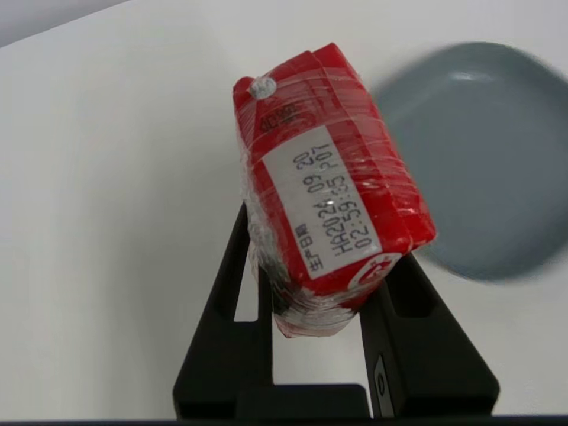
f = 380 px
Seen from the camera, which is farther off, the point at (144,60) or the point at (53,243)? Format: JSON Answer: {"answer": "point at (144,60)"}
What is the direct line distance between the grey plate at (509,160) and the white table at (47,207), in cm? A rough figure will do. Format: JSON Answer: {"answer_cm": 30}
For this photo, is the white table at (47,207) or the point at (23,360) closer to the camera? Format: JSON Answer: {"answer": "point at (23,360)"}
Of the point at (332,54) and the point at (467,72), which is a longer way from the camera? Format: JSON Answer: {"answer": "point at (467,72)"}
